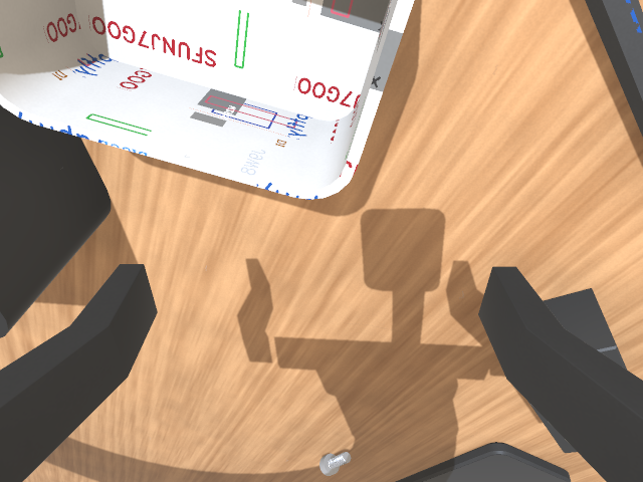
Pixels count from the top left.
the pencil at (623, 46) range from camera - 114 mm.
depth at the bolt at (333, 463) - 333 mm.
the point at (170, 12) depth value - 133 mm.
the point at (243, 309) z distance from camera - 234 mm.
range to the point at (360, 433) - 313 mm.
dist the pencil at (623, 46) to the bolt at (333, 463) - 325 mm.
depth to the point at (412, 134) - 150 mm.
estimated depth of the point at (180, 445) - 385 mm.
